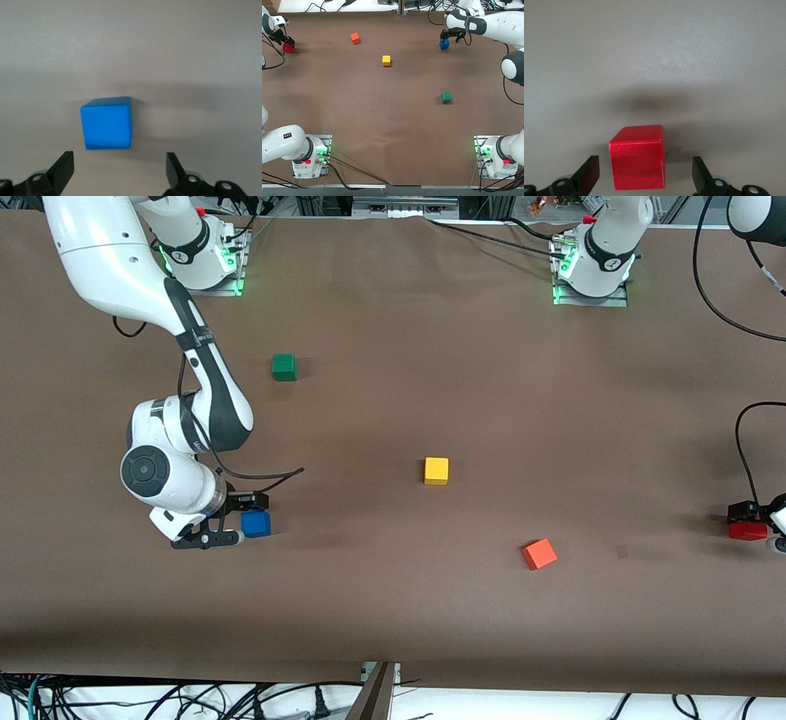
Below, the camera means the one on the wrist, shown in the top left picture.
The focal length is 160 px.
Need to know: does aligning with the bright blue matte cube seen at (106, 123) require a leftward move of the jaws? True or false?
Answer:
true
